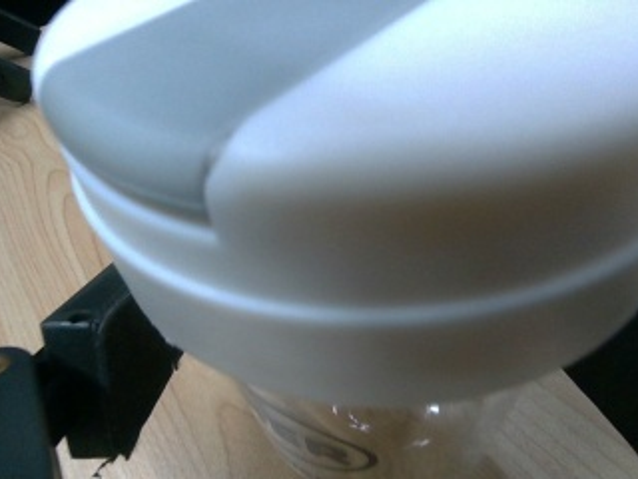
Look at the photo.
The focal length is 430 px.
is pixel <399, 438> further away than 4.9 centimeters from cam
Reply YES or NO. Answer: YES
Pixel <144, 346> vs pixel <44, 216>: is the first one nearer the camera? Reply YES or NO. Answer: YES
Camera distance of pixel <331, 454> in centimetres? Answer: 10.2 centimeters
How far do you reckon pixel <46, 306> is from pixel <144, 346> in centimetres? Answer: 12.7 centimeters
Depth-wise, how much farther is pixel <46, 306> than pixel <535, 434> in centimetres? Answer: 5.1 centimeters
What depth would a depth sensor at the camera report for pixel <399, 440> in centimetres? Answer: 10.2 centimeters
